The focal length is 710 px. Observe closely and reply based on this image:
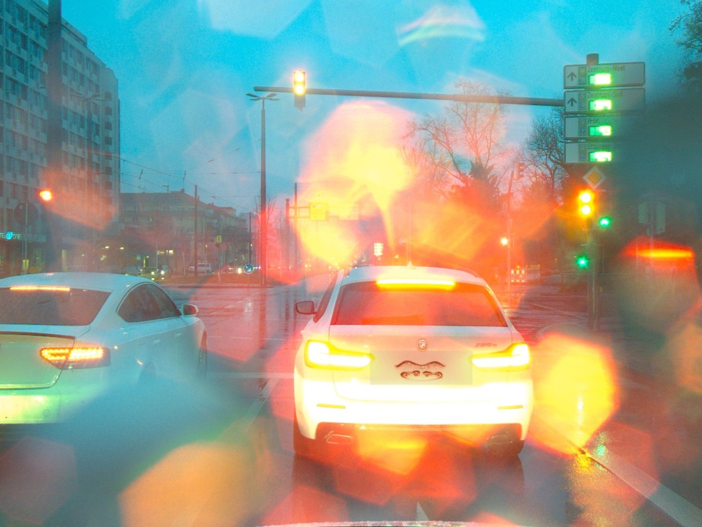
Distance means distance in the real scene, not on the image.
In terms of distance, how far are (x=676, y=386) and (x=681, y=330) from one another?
724cm

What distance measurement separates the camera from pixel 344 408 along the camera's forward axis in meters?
4.52

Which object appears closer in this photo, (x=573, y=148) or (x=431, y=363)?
(x=431, y=363)

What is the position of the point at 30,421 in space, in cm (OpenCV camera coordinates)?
(-221, 104, 496)

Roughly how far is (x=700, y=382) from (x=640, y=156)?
842cm

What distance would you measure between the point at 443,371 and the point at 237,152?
134 ft

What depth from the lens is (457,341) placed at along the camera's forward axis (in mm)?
4847

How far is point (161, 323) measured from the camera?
22.2 ft

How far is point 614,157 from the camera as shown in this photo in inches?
632

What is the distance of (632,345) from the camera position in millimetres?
13141

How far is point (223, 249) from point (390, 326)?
40.4 metres

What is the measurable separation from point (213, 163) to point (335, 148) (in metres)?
22.4

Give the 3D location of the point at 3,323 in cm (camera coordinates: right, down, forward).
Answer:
(-246, 40, 508)

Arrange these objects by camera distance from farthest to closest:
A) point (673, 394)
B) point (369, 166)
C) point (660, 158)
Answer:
point (369, 166) → point (660, 158) → point (673, 394)

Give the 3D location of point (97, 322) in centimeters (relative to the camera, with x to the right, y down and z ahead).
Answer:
(-195, 43, 549)

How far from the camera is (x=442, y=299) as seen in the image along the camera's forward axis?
4868 mm

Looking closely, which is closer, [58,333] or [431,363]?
[431,363]

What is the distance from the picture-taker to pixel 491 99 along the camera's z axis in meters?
16.7

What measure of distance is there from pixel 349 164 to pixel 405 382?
213ft

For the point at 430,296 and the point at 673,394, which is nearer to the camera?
the point at 430,296

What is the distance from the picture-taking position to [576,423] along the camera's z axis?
4.69m

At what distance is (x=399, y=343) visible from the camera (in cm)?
486

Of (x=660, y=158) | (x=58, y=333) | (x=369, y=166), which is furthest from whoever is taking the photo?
(x=369, y=166)
